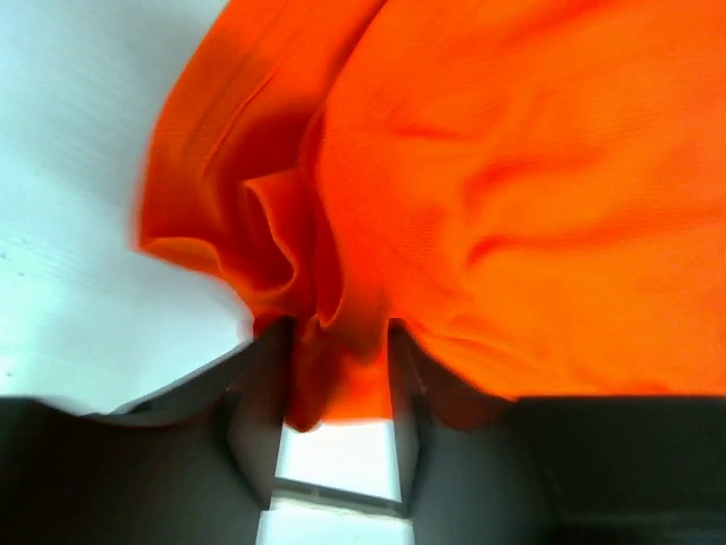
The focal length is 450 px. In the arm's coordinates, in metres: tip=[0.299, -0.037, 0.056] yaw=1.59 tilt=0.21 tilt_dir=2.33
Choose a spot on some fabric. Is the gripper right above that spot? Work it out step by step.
Fabric: at (488, 175)
Where the gripper would land: (338, 326)
Offset right in the picture ≈ 0.056 m
Offset up in the picture ≈ 0.036 m
Picture right, in the arm's axes = (cos(yaw), sin(yaw)) = (cos(1.59), sin(1.59)) = (-0.019, 1.000)
Picture up, in the arm's axes = (-sin(yaw), cos(yaw)) = (-1.000, -0.019)
Move = offset right × picture right + offset up × picture up = 0.056 × (-0.019, 1.000) + 0.036 × (-1.000, -0.019) = (-0.037, 0.055) m
Goal = tip + move = (0.299, -0.037) + (-0.037, 0.055) = (0.262, 0.018) m
Distance to move = √((-0.037)² + 0.055²) = 0.066 m
Lined up (within 0.02 m)? 0.066 ≥ 0.02, so no
